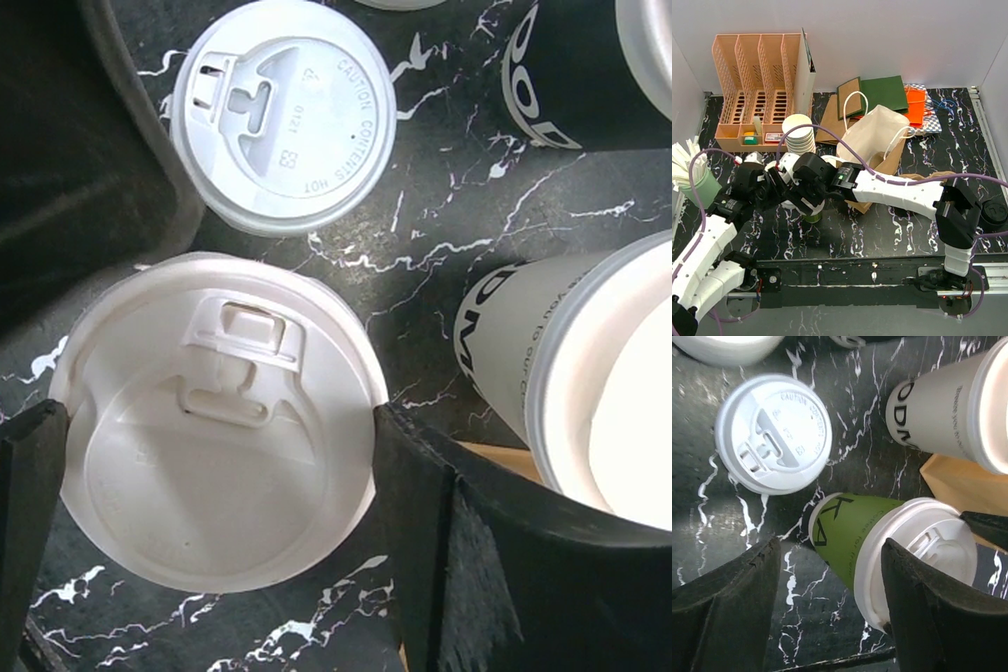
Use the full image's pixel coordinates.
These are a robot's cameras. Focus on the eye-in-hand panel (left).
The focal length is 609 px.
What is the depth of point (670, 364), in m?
0.141
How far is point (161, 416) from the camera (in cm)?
14.3
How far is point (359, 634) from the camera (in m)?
0.289
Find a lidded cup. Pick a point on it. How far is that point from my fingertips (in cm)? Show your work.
Where the fingertips would meet: pixel (216, 414), depth ≈ 14.9 cm
Lidded cup: pixel (215, 420), depth ≈ 14.3 cm
Ahead = object depth - fingertip depth = 14.3 - 14.9 = -0.6 cm
Right of the fingertips ≈ 0.0 cm
Down from the fingertips ≈ 0.1 cm
Distance = √(ahead² + right² + down²) = √((-0.6)² + 0.0² + 0.1²) = 0.6 cm
